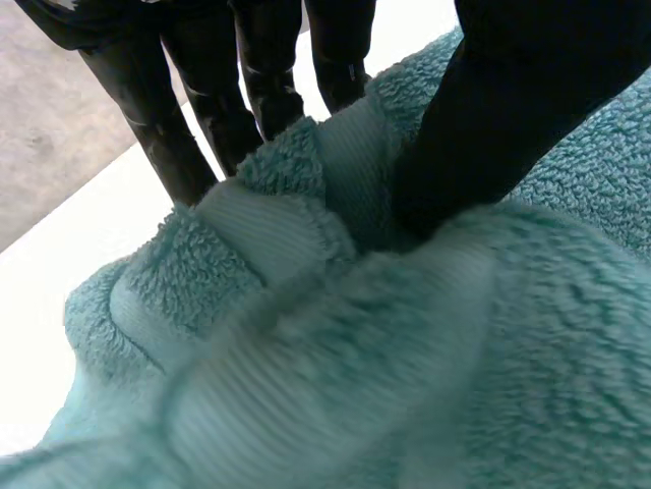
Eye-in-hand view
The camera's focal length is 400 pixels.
[request] Checking: how far is the spot at pixel (5, 328) from my camera right now, in inches?
[reply] about 13.4 inches
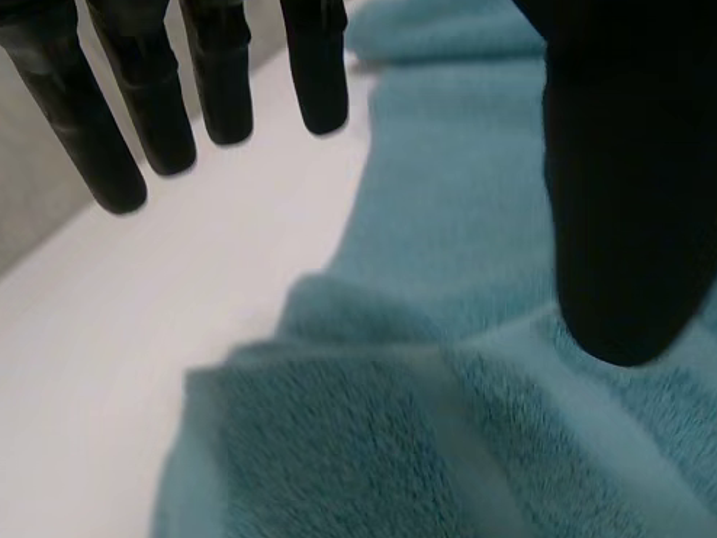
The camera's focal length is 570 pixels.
[request] Checking: how far is the spot at pixel (154, 453) from my camera right now, in inches?
[reply] about 14.3 inches
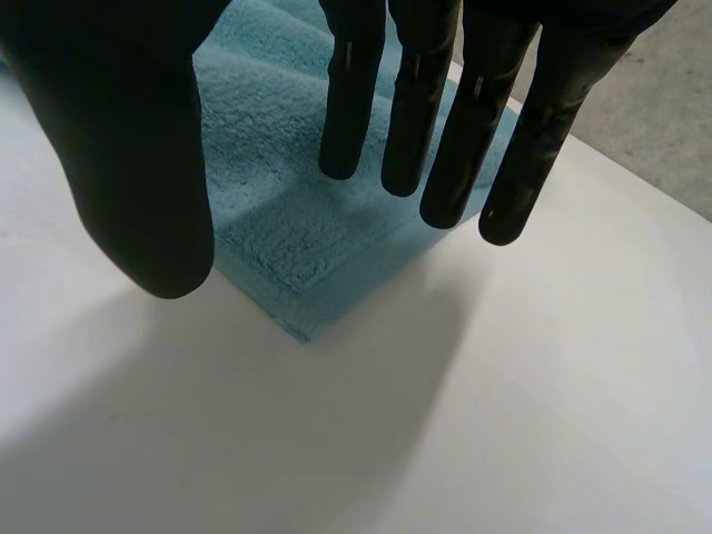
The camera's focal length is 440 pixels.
[request] Checking: how far is the spot at pixel (700, 116) from my camera right now, in inches?
[reply] about 20.8 inches
